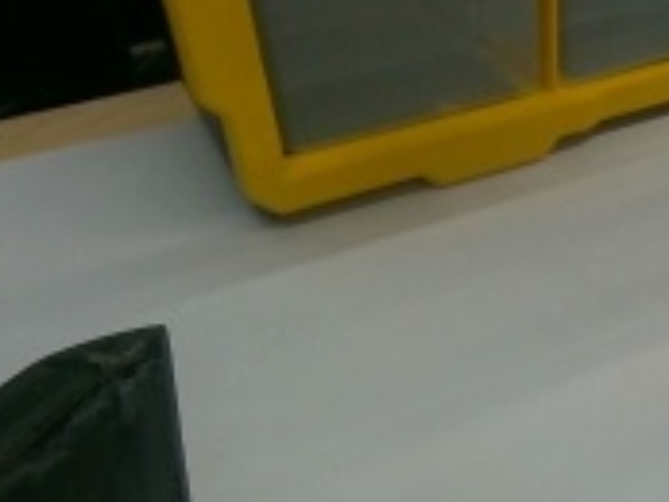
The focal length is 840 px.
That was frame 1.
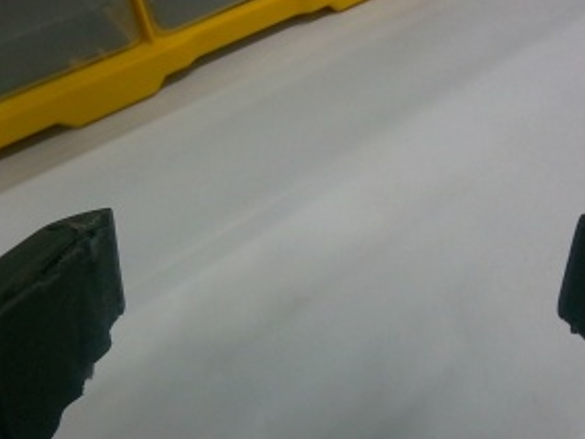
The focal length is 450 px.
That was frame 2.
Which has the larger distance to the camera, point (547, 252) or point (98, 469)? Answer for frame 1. point (547, 252)
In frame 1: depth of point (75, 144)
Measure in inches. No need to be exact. 18
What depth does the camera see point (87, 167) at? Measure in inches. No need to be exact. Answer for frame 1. 16
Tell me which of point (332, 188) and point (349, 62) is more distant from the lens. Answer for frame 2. point (349, 62)
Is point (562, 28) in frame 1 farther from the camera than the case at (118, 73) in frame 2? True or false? true
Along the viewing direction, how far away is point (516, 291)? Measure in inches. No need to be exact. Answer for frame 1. 12
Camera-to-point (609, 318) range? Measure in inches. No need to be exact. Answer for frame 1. 11
